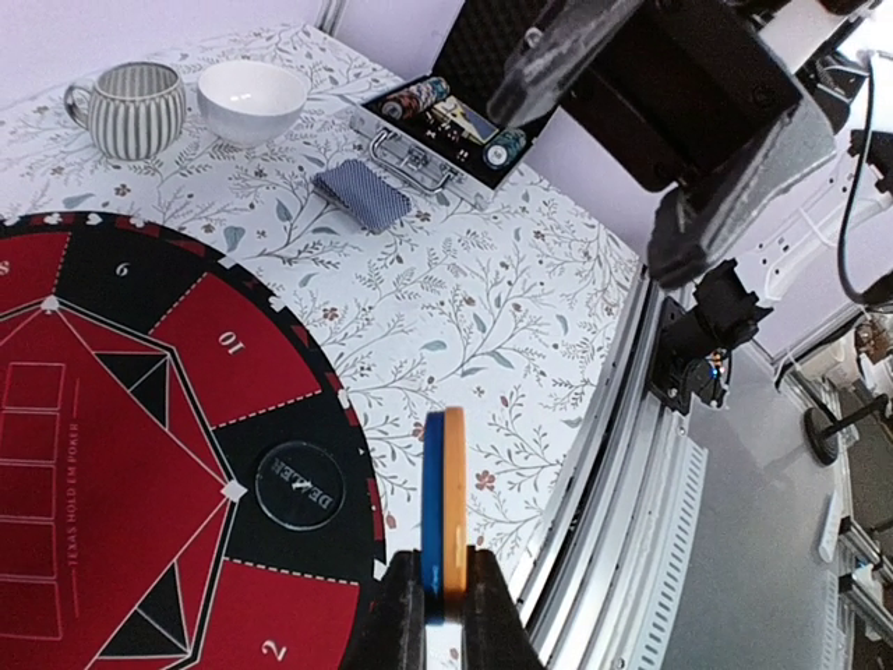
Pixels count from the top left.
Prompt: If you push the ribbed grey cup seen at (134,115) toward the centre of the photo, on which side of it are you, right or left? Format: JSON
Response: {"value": "left"}

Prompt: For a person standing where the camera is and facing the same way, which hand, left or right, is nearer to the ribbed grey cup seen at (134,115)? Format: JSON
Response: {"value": "left"}

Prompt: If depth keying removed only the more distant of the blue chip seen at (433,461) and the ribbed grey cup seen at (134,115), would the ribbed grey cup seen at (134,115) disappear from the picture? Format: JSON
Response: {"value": "yes"}

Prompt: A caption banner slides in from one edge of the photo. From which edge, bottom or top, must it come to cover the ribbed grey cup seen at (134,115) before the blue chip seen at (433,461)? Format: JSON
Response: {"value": "top"}

